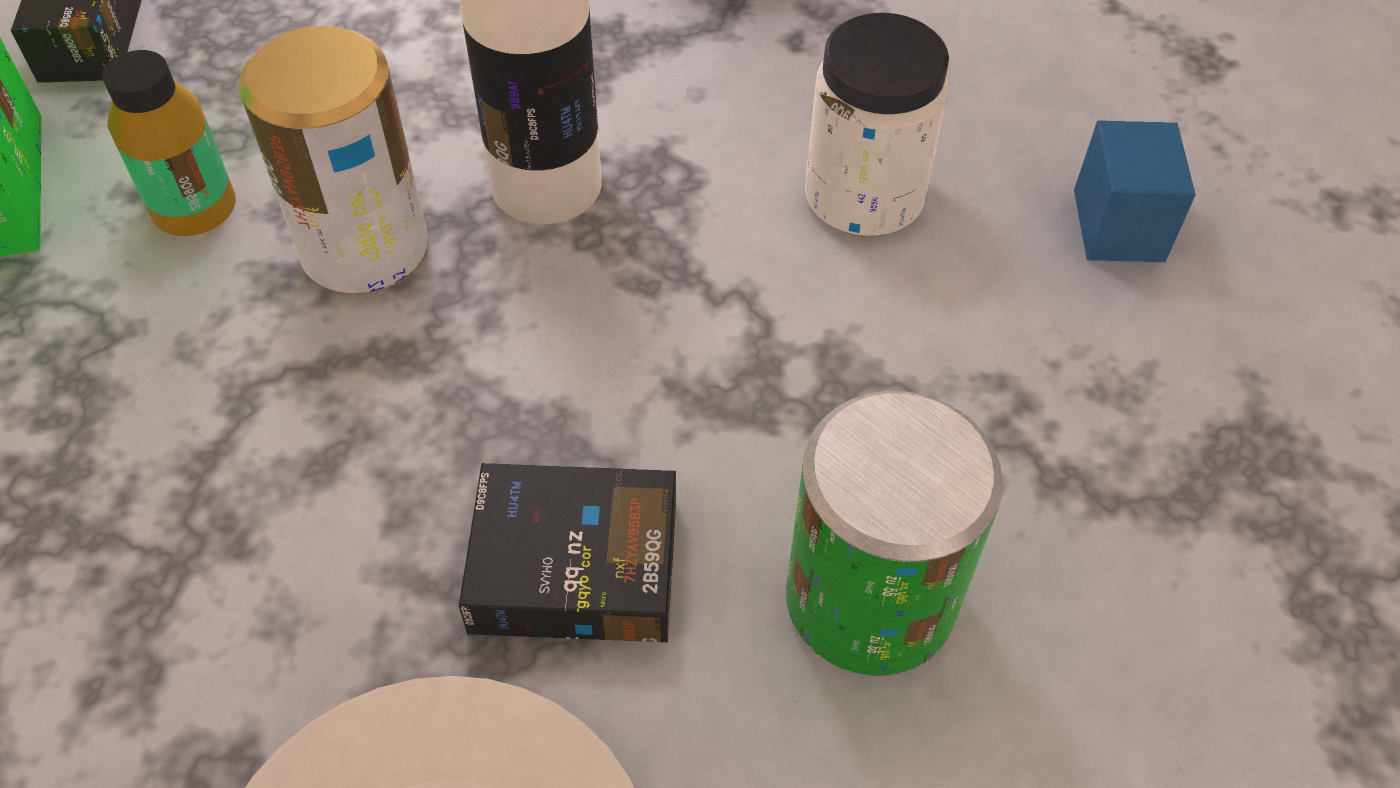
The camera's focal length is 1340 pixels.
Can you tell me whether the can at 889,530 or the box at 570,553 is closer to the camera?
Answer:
the can
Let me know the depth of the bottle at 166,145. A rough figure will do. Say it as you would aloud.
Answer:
sixty-five centimetres
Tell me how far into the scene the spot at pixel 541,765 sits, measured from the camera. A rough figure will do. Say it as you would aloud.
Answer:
fifty-three centimetres
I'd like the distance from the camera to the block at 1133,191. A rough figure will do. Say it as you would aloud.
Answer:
sixty-five centimetres
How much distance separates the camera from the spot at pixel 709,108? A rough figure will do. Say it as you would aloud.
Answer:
seventy-six centimetres
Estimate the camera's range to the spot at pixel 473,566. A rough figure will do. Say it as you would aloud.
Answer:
fifty-six centimetres
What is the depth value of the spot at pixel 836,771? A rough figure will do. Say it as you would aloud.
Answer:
fifty-four centimetres
